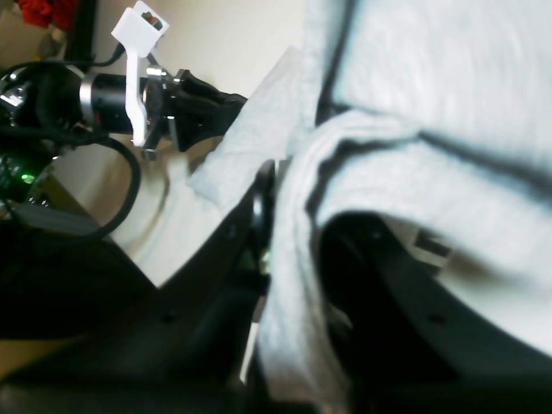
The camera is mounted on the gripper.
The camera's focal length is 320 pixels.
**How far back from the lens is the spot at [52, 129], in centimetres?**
31 cm.

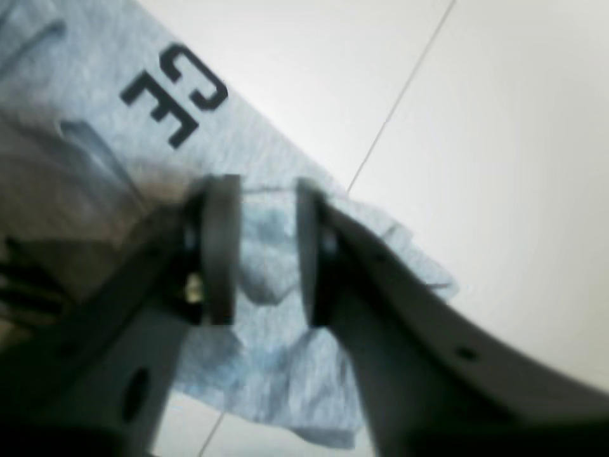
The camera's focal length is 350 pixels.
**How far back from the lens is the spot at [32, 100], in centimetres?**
14 cm.

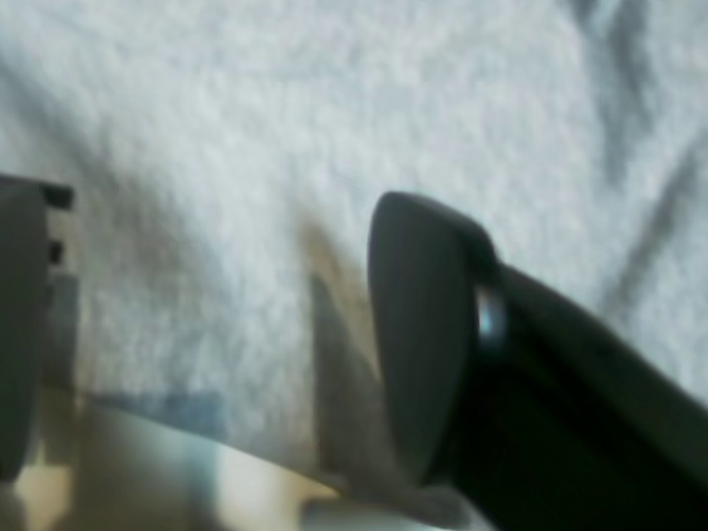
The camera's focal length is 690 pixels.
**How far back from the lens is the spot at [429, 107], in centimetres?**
18 cm.

